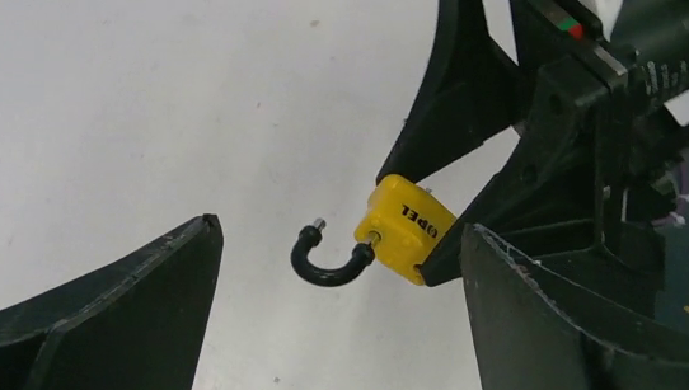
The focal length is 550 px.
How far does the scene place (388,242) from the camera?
10.37 inches

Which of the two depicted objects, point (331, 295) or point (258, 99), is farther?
point (258, 99)

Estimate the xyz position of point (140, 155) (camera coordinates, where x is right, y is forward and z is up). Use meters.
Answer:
(-0.206, 0.559, 0.040)

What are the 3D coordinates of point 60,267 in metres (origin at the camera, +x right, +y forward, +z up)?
(-0.258, 0.507, -0.065)

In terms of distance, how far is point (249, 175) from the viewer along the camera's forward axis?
56.7cm

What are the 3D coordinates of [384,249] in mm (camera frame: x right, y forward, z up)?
(19, 266, -26)

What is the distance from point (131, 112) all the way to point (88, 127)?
45mm

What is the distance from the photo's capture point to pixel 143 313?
102 millimetres

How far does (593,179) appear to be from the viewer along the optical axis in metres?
0.21

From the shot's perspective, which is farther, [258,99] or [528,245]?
[258,99]

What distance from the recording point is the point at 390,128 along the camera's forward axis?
613 millimetres

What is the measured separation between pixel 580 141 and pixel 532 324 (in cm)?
12.2

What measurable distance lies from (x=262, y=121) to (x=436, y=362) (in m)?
0.30

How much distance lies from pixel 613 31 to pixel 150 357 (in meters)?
0.19

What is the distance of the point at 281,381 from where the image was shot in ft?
1.64

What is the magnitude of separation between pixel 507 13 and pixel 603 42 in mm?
559

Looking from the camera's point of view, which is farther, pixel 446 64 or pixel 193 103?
pixel 193 103

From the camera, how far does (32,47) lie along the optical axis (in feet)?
1.93

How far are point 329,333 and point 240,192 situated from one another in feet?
0.54

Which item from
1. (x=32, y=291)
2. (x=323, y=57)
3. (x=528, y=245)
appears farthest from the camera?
(x=323, y=57)

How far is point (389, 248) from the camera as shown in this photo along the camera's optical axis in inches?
10.45

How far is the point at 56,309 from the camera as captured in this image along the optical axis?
0.09 metres

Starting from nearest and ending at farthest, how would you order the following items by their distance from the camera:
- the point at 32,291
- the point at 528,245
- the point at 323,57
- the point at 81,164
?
the point at 528,245 < the point at 32,291 < the point at 81,164 < the point at 323,57
